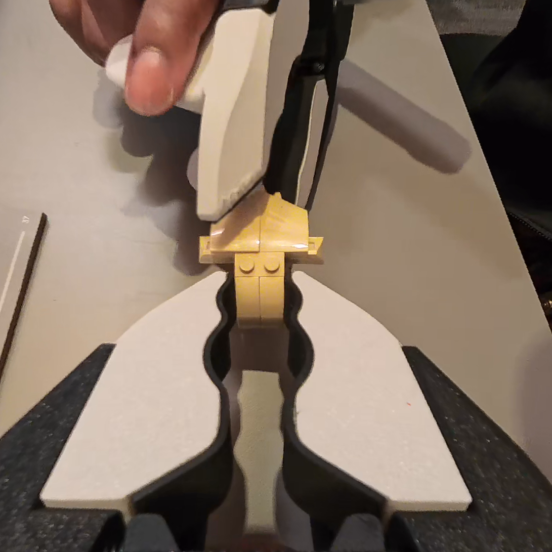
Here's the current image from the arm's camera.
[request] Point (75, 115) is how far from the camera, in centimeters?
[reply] 21.6cm
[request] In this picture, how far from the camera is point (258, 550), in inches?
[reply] 5.6in
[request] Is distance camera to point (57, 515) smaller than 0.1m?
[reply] yep
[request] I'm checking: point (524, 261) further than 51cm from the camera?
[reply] nope
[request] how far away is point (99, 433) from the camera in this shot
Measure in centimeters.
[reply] 6.9cm
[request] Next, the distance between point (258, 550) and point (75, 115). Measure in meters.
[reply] 0.221m
